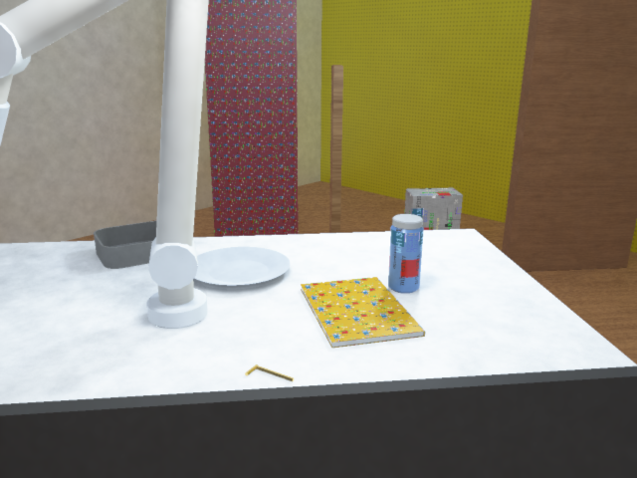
### Depth of the tray at column 122, row 238 from the viewer? Measure in meters. Roughly is fine.
1.34

### What distance is the jar at column 405, row 253 from the camera at? Measure in meters. Roughly is fine.
1.06

### Work out how far the plate at column 240, row 265 is from the camera's viewpoint. Measure in meters. Roughly is fine.
1.22

### How far from the book at column 359, row 312 is the tray at column 122, row 238? Measure in meters. Roughly is fine.
0.66

### dist the point at column 204, row 267 to the plate at column 240, row 265? Measure in meters. Roughly is fine.
0.08

### between the point at column 66, row 25 and the book at column 359, row 312 which is further from camera
book at column 359, row 312

